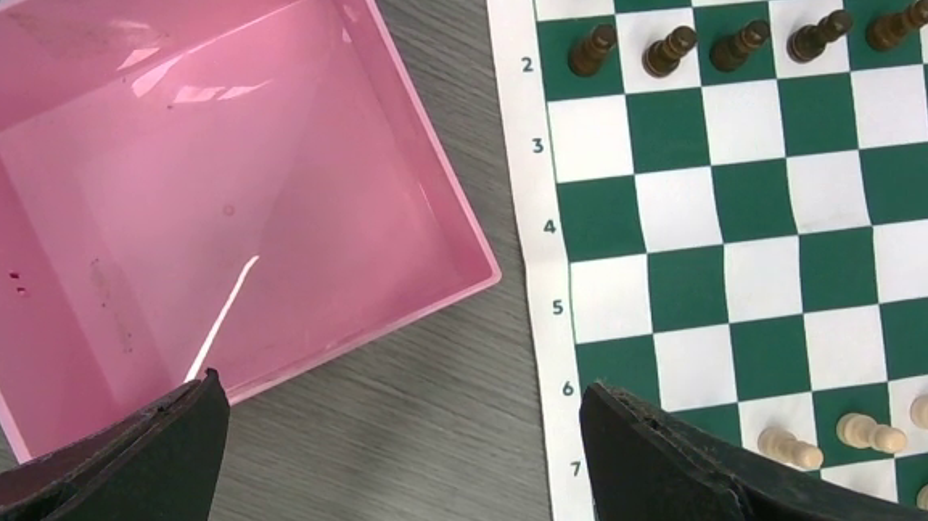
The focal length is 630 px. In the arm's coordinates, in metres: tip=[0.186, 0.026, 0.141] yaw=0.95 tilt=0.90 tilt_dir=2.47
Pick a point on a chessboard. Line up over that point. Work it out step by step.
Chessboard: pixel (726, 217)
Where the gripper would land: (390, 368)
Error right in the image: about 0.153 m
Error up in the image: about 0.069 m
Image right, in the arm's axes = (cos(yaw), sin(yaw)) = (cos(0.95), sin(0.95)) = (0.582, 0.813)
Image up, in the arm's axes = (-sin(yaw), cos(yaw)) = (-0.813, 0.582)
Move = error right * image right + error up * image up = 0.153 * (0.582, 0.813) + 0.069 * (-0.813, 0.582) = (0.033, 0.165) m
Target = tip + move = (0.186, 0.026) + (0.033, 0.165) = (0.219, 0.191) m
Distance to move = sqrt(0.033^2 + 0.165^2) = 0.168 m
Lined up already (within 0.02 m)? 0.168 >= 0.02, so no
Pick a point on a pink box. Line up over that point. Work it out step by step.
Pink box: pixel (197, 108)
Where the gripper would land: (390, 368)
Error right in the image: about -0.084 m
Error up in the image: about 0.112 m
Image right, in the arm's axes = (cos(yaw), sin(yaw)) = (cos(0.95), sin(0.95)) = (0.582, 0.813)
Image up, in the arm's axes = (-sin(yaw), cos(yaw)) = (-0.813, 0.582)
Move = error right * image right + error up * image up = -0.084 * (0.582, 0.813) + 0.112 * (-0.813, 0.582) = (-0.140, -0.003) m
Target = tip + move = (0.186, 0.026) + (-0.140, -0.003) = (0.046, 0.023) m
Distance to move = sqrt((-0.140)^2 + (-0.003)^2) = 0.140 m
Lined up already (within 0.02 m)? 0.140 >= 0.02, so no
